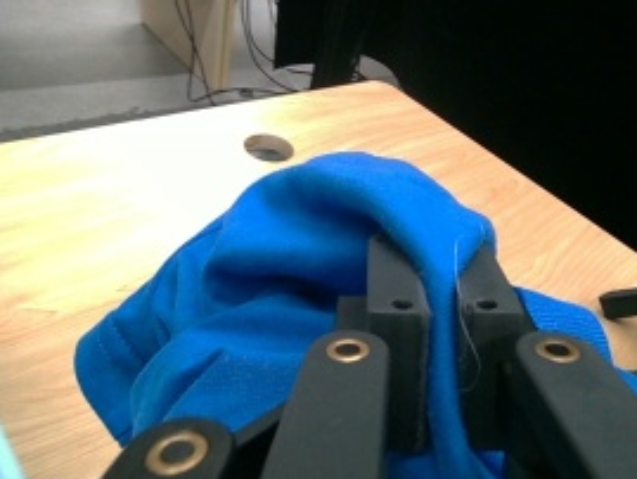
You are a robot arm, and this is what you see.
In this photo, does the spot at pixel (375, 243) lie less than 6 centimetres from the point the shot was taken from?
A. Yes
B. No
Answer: B
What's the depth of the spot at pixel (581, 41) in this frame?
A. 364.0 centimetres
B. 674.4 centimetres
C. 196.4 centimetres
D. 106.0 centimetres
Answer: D
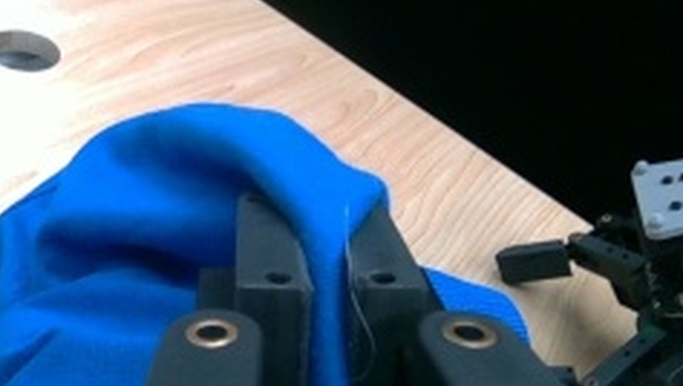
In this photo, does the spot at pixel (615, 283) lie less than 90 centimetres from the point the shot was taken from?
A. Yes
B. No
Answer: A
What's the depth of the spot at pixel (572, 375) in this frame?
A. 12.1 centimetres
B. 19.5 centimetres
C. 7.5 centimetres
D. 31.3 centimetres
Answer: D
